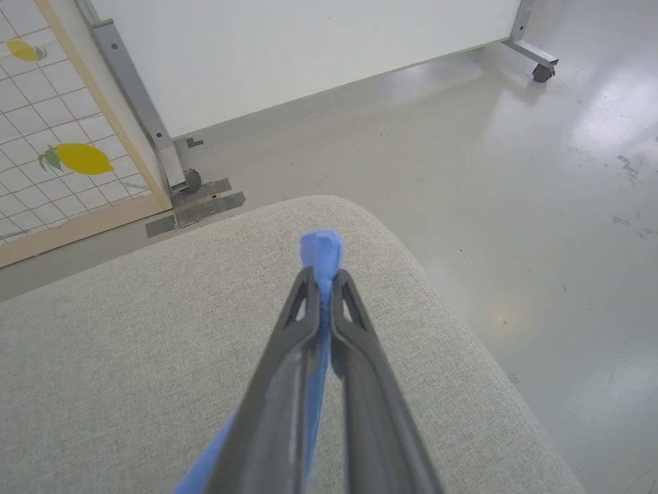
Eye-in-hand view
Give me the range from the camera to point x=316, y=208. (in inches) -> 14.5 in.
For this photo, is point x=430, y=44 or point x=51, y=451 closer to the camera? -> Point x=51, y=451.
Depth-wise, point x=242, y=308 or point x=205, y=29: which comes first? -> Point x=242, y=308.
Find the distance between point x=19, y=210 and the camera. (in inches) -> 26.7 in.
